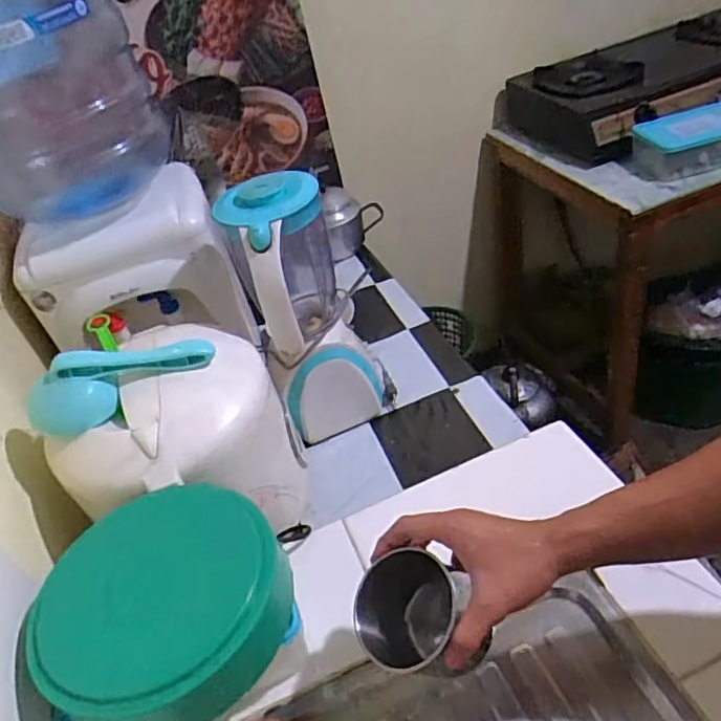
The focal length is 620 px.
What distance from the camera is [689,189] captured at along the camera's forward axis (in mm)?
1251

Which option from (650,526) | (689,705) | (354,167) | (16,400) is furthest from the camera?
(354,167)

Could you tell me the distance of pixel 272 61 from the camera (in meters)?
1.215

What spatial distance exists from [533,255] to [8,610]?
4.788 feet

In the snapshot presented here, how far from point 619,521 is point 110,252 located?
0.699 meters

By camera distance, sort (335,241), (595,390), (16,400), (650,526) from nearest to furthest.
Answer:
1. (650,526)
2. (16,400)
3. (335,241)
4. (595,390)

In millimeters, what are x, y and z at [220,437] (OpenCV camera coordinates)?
(-148, 82, 654)

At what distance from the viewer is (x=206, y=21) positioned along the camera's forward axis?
1142mm

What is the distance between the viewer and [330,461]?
902mm

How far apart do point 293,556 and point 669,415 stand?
1.421m

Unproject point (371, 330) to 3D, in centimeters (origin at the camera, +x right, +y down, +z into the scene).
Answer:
(1.9, -5.3, 109.0)

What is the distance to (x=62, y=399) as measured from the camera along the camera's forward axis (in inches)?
25.74

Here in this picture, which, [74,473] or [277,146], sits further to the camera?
[277,146]

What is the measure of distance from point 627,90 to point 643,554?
4.211 ft

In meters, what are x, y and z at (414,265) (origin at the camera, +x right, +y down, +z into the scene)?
(0.170, -0.298, 1.940)

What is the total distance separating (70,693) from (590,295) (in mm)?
1572

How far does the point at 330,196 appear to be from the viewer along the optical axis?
1.251 m

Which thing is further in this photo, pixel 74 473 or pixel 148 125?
pixel 148 125

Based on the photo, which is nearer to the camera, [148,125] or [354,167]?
[148,125]

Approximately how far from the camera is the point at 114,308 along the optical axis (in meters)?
0.876

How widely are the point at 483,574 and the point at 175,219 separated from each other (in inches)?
24.85

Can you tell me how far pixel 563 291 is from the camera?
1.729 m

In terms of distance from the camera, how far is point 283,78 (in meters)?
1.246
